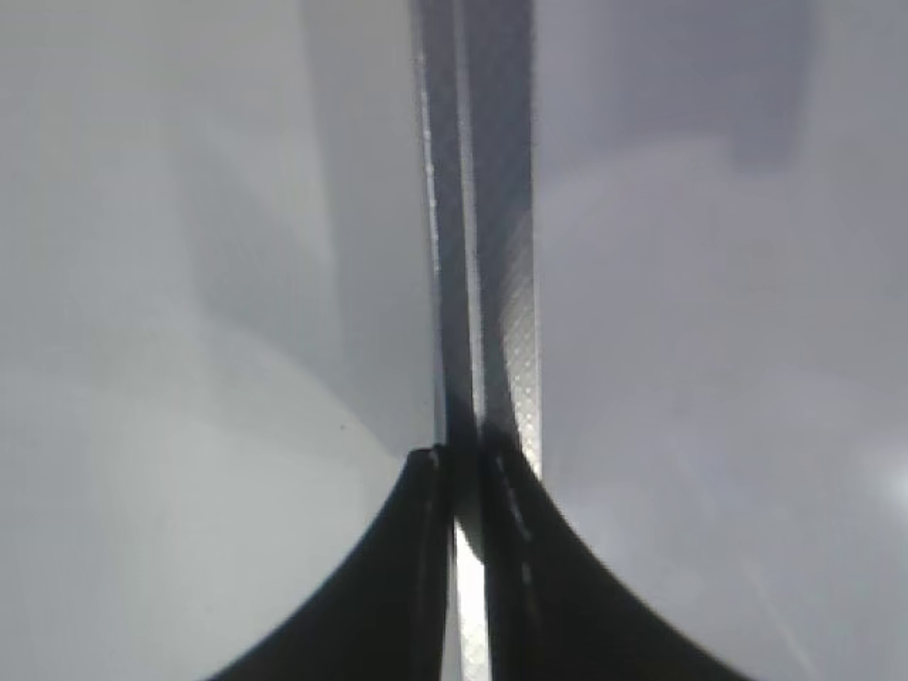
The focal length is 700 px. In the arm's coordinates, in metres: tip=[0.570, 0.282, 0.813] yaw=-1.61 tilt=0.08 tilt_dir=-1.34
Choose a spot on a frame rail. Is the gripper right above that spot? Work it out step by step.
Frame rail: at (488, 283)
Going straight down, the gripper lands at: (467, 509)
Gap right in the picture: about 0.001 m
Gap up in the picture: about 0.043 m
Picture right, in the arm's axes = (cos(yaw), sin(yaw)) = (cos(-1.61), sin(-1.61)) = (-0.039, -0.999)
Picture up, in the arm's axes = (-sin(yaw), cos(yaw)) = (0.999, -0.039)
Move = gap right * picture right + gap up * picture up = 0.001 * (-0.039, -0.999) + 0.043 * (0.999, -0.039) = (0.043, -0.003) m
Target = tip + move = (0.570, 0.282) + (0.043, -0.003) = (0.613, 0.279) m
Distance to move = sqrt(0.043^2 + (-0.003)^2) = 0.043 m
Lined up (within 0.02 m)? 0.043 >= 0.02, so no
